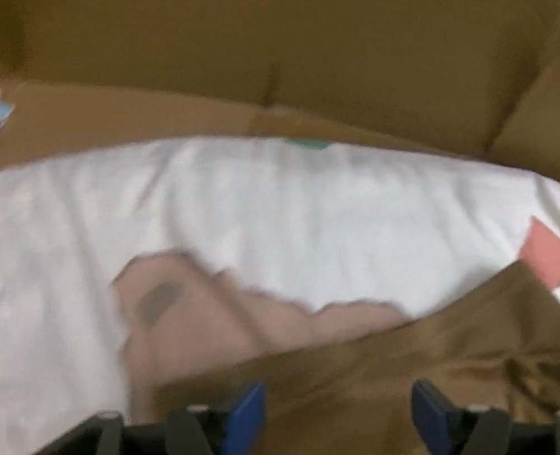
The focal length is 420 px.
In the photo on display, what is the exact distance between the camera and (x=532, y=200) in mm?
305

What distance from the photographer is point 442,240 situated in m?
0.280

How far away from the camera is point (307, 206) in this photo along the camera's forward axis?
28.8 centimetres

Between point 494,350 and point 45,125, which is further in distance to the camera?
point 45,125

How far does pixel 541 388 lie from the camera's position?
7.59 inches

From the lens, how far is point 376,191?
30.1 centimetres

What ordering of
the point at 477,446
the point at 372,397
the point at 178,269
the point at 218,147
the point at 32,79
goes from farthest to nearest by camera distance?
the point at 32,79
the point at 218,147
the point at 178,269
the point at 372,397
the point at 477,446

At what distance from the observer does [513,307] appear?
229 millimetres

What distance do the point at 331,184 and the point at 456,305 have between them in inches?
4.87

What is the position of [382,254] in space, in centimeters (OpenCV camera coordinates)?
(6.7, 1.7, 27.1)

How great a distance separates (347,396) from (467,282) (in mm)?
126

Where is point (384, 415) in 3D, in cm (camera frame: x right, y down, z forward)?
(4.9, 9.1, 18.4)

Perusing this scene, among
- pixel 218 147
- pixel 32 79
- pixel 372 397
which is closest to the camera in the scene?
pixel 372 397

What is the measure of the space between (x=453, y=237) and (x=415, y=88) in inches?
5.11

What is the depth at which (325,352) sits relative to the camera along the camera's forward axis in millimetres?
208

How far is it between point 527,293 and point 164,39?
352 millimetres

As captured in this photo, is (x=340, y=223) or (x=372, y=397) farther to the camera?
(x=340, y=223)

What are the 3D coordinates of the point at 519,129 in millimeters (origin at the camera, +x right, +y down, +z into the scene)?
(195, -89, 305)

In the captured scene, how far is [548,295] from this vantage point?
227 mm

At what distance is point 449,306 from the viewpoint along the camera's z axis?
23.4cm

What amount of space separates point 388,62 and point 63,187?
10.23 inches

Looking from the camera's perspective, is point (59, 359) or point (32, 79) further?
point (32, 79)

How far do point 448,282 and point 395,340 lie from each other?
0.237 ft
